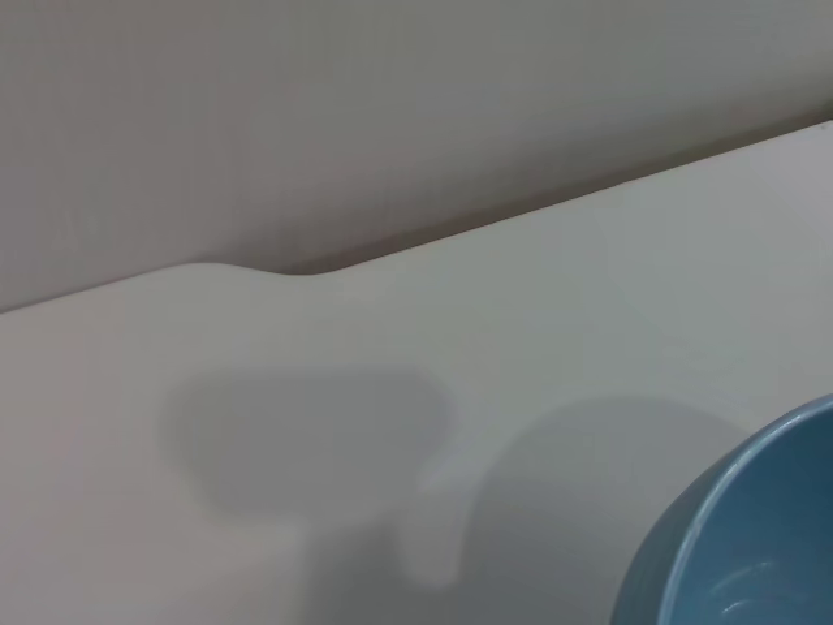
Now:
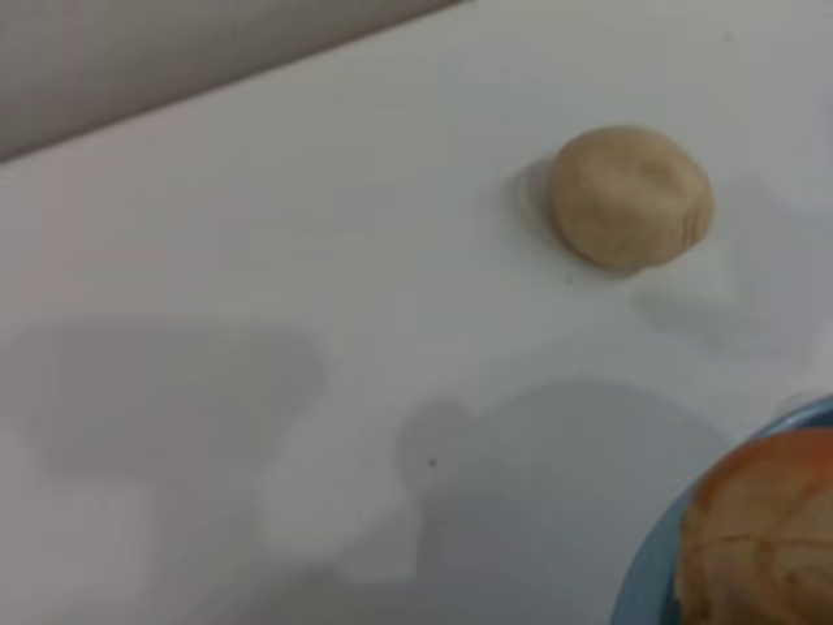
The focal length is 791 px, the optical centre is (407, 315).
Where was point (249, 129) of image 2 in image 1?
[617, 232]
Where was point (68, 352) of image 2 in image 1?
[475, 413]
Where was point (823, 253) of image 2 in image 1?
out of view
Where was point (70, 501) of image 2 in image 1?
[482, 544]
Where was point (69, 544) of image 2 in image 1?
[482, 582]
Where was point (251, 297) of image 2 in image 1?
[624, 384]
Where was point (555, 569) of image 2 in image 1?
out of view
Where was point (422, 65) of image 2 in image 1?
[773, 184]
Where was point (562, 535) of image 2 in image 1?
out of view
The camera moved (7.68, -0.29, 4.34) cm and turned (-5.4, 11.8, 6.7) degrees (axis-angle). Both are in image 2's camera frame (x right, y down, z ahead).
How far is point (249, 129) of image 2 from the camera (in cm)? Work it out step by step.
Same point in image 1: (617, 232)
Lens distortion: small
Corrected for the turn = (617, 232) rotated by (5.4, -11.8, -6.7) degrees = (436, 145)
Parallax in x = 436 - 249 = 187 px
Pixels from centre = 436 - 407 = 29 px
Depth = (focal length * move right - pixels from centre * move ahead) / parallax = (791 * 7.68 - 29 * 4.34) / 187 = (6074.88 - 125.86) / 187 = 5949.02 / 187 = 31.8 cm
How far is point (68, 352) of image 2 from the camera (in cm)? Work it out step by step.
Same point in image 1: (475, 413)
Lens distortion: small
Corrected for the turn = (475, 413) rotated by (5.4, -11.8, -6.7) degrees = (318, 339)
Parallax in x = 318 - 68 = 250 px
Pixels from centre = 318 - 407 = -89 px
Depth = (focal length * move right - pixels from centre * move ahead) / parallax = (791 * 7.68 - (-89) * 4.34) / 250 = (6074.88 - (-386.26)) / 250 = 6461.14 / 250 = 25.8 cm
